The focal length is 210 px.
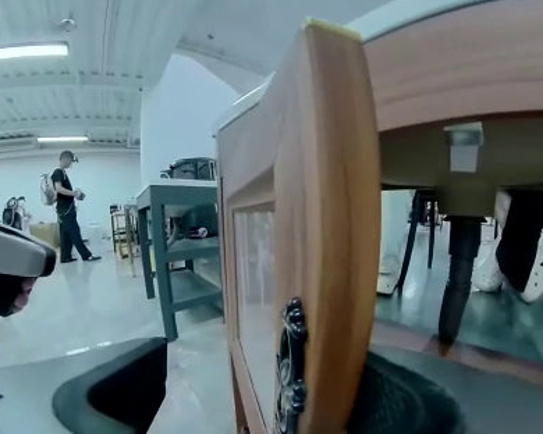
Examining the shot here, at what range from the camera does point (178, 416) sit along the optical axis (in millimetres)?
446

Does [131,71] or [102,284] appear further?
[131,71]

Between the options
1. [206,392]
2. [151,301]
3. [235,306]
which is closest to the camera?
[235,306]

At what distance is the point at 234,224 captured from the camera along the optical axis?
11.54 inches

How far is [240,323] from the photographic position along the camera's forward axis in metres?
0.295

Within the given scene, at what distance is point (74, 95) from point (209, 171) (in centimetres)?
299.6

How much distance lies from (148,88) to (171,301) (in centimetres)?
315.9

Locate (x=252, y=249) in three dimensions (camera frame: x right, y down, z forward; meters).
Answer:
(-0.024, 0.042, 0.264)

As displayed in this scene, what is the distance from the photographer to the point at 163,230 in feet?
2.779

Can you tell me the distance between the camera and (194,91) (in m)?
3.517

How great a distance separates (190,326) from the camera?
0.976 meters

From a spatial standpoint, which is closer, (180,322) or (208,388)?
(208,388)

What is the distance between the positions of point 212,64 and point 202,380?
785.8 cm

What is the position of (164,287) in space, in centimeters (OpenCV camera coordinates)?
(-47.7, 31.4, 82.6)

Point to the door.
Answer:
(319,232)

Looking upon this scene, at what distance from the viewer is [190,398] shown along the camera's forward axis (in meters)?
0.525

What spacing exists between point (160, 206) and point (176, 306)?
47.5 centimetres

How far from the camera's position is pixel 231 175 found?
27.5 cm
